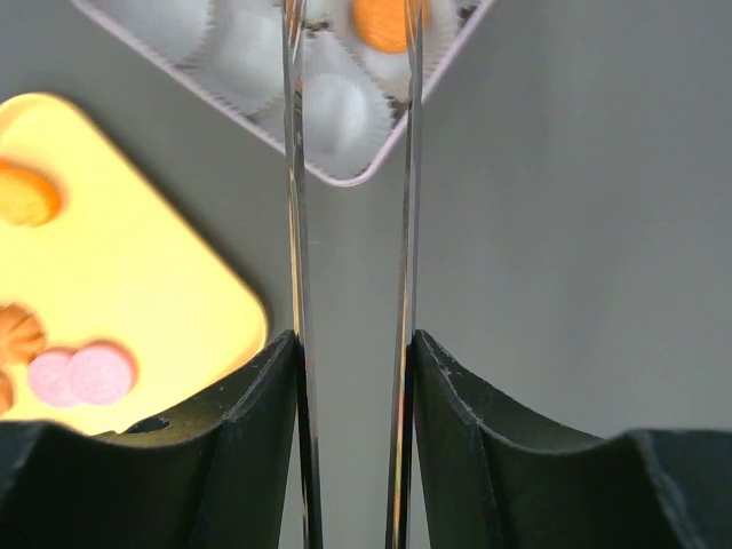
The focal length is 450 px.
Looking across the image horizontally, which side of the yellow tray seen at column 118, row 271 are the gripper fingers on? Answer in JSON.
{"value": "right"}
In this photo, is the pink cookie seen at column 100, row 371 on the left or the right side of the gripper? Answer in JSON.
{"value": "left"}
